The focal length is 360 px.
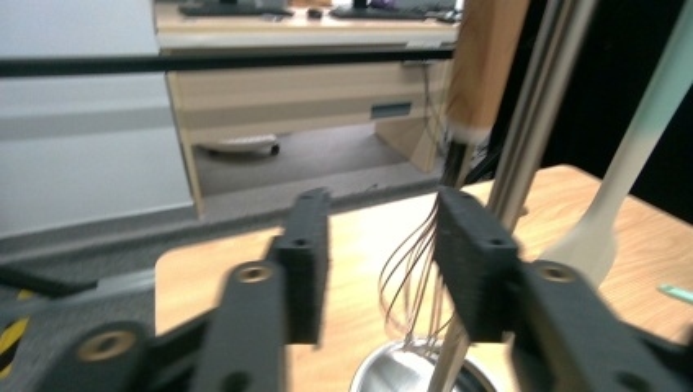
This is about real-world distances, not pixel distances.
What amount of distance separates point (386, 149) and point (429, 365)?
1.811 m

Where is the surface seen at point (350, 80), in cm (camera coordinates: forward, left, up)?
(146.4, -2.3, 47.5)

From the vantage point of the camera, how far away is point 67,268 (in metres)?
1.192

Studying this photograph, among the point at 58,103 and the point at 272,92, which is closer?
the point at 58,103

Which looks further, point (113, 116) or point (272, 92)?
point (272, 92)

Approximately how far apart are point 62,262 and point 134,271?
26.4cm

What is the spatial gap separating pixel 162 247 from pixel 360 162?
1.059m

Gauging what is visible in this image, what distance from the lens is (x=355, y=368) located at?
0.345 metres

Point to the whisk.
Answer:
(414, 270)

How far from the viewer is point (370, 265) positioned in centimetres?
46.5

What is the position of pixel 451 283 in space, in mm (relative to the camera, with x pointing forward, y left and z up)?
(91, -28, -23)

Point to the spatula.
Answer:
[621, 188]

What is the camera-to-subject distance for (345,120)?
1551 mm

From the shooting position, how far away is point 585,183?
685 millimetres

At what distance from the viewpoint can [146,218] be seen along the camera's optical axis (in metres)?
1.370

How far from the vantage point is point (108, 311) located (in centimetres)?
107.8

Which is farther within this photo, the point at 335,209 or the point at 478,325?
the point at 335,209

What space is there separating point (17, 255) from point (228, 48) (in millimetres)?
1032

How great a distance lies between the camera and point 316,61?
102.7cm
